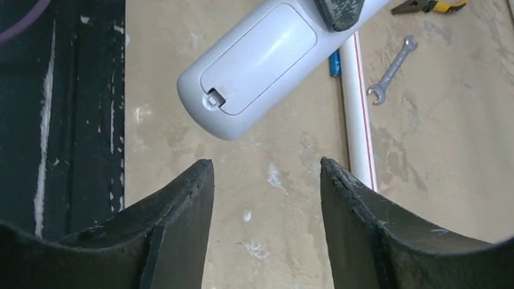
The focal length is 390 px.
sideways move to the wrench	13.5 cm to the right.
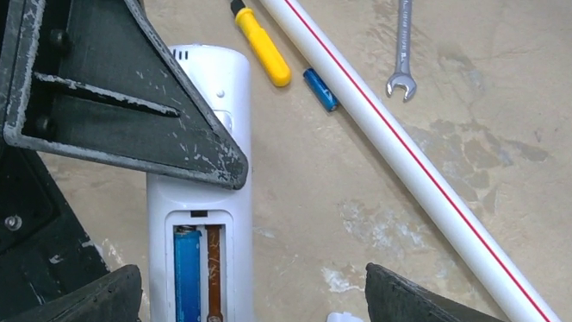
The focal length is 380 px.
sideways move to the red-striped white pipe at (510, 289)	17.3 cm to the right.
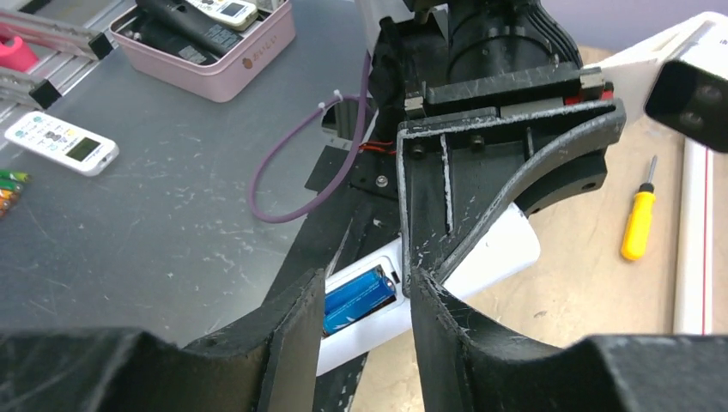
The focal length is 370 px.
sideways move to the yellow-handled screwdriver	28.3 cm to the right.
